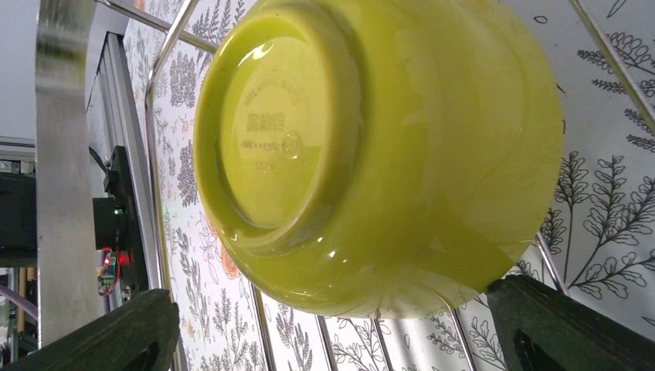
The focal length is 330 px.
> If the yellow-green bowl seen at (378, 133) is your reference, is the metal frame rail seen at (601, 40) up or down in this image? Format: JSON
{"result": "up"}
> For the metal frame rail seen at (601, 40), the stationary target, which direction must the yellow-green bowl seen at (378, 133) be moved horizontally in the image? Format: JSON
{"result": "right"}
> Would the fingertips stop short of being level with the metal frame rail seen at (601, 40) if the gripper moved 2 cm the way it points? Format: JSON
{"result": true}
